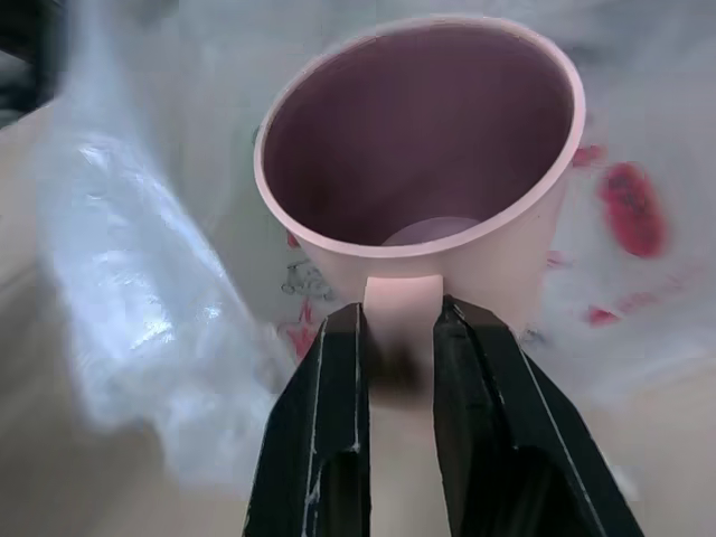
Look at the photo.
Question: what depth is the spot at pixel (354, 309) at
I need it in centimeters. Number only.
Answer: 8.7

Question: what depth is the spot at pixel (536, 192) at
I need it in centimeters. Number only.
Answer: 7.9

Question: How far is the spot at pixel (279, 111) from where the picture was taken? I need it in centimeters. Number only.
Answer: 10.6

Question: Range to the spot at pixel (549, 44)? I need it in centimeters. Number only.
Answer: 8.9

